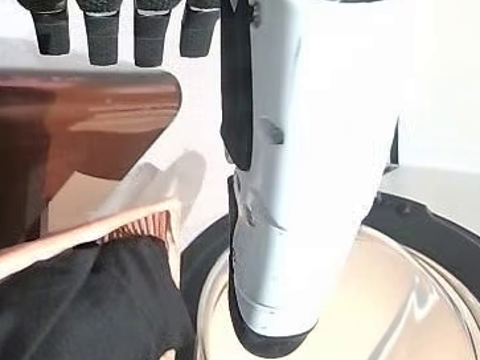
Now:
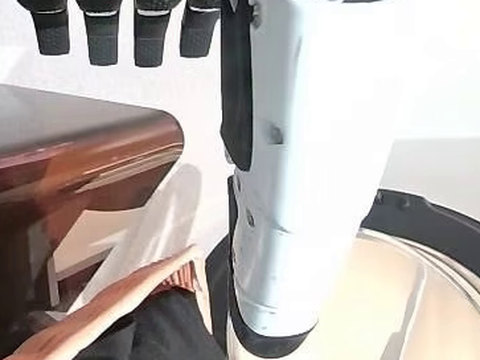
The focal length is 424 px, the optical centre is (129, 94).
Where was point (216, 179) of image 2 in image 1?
[221, 171]
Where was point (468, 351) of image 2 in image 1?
[444, 358]
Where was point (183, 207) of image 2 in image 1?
[183, 191]
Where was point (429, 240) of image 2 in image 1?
[424, 247]
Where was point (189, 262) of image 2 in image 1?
[165, 212]
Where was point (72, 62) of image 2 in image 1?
hidden
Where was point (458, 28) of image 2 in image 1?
out of view
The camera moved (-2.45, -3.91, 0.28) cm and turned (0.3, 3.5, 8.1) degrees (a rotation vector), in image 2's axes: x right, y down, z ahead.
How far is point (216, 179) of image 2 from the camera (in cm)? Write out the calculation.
Same point in image 1: (221, 171)
Lens distortion: small
Without the rotation = (221, 171) rotated by (-0.3, -3.5, -8.1) degrees = (204, 161)
Parallax in y = 161 - 179 = -18 px
Pixels from centre = 161 - 94 = 67 px
Depth = (focal length * move down - pixels from centre * move ahead) / parallax = (424 * (-3.91) - 67 * 0.28) / (-18) = (-1657.84 - 18.76) / (-18) = -1676.6 / (-18) = 93.1 cm
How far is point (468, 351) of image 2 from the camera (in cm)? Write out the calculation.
Same point in image 1: (444, 358)
Lens distortion: small
Without the rotation = (444, 358) rotated by (-0.3, -3.5, -8.1) degrees = (439, 306)
Parallax in y = 306 - 351 = -45 px
Pixels from centre = 306 - 94 = 212 px
Depth = (focal length * move down - pixels from centre * move ahead) / parallax = (424 * (-3.91) - 212 * 0.28) / (-45) = (-1657.84 - 59.36) / (-45) = -1717.2 / (-45) = 38.2 cm
